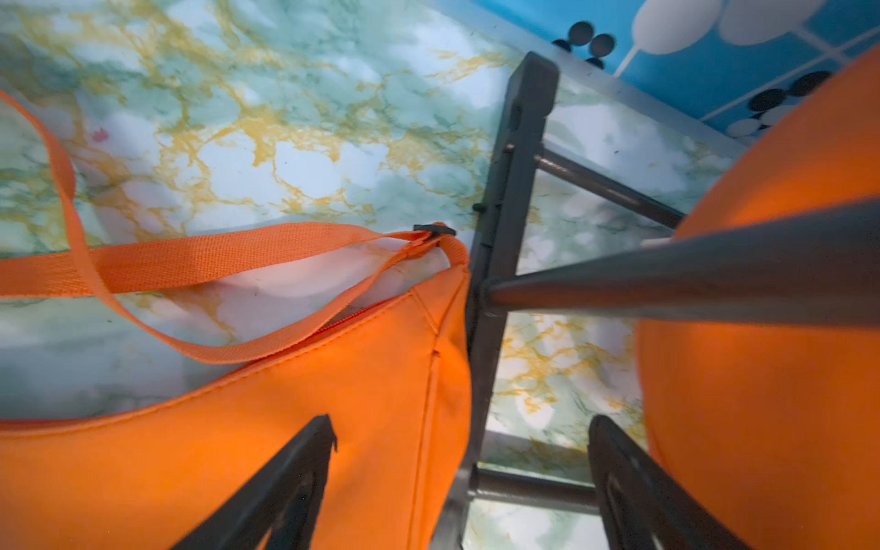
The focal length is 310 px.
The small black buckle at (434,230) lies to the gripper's left.
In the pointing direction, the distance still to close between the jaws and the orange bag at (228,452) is 1.9 centimetres.
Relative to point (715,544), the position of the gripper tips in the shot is higher.
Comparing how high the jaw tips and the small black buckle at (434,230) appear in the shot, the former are lower.
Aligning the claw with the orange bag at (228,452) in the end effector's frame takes 9.6 centimetres to the left and 3.9 centimetres down.
